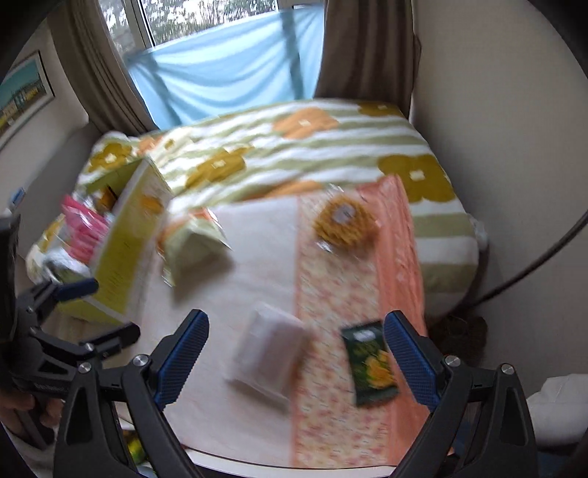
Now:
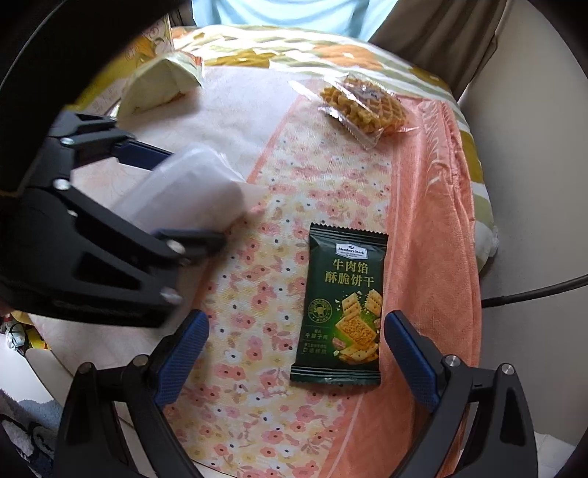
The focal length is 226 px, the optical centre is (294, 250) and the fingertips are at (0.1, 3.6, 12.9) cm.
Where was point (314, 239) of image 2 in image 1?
[343, 336]
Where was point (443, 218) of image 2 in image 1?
[406, 304]
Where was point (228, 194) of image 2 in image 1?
[296, 333]
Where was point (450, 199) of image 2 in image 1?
[408, 293]
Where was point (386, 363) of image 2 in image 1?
[399, 382]
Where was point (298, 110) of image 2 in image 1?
[304, 246]
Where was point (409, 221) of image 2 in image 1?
[392, 303]
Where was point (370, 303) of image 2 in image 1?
[381, 357]
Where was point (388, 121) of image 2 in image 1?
[363, 232]
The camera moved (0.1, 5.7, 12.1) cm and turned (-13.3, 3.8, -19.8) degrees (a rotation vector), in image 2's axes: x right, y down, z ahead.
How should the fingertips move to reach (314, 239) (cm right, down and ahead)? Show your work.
In image 1: (343, 336)
Lens distortion: too large to triangulate
Depth by eye ~ 13.7 cm
Right of the camera = (x - centre x) * depth / focal length = (314 - 294) * 13.7 / 226 = 1.2 cm
Down from the camera = (y - centre y) * depth / focal length = (239 - 250) * 13.7 / 226 = -0.7 cm
Offset = (right, down, depth) - fingertips = (1.2, -0.7, 13.7) - (0.1, 3.6, 12.9) = (1.1, -4.3, 0.8) cm
Would closing now pinch that exact spot? no
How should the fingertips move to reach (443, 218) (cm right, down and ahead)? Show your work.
In image 1: (406, 304)
Lens distortion: too large to triangulate
Depth by eye ~ 11.0 cm
Right of the camera ~ 8.7 cm
Down from the camera ~ -1.9 cm
Offset = (right, down, depth) - fingertips = (8.7, -1.9, 11.0) - (0.1, 3.6, 12.9) = (8.6, -5.5, -1.9) cm
Would closing now pinch that exact spot? no
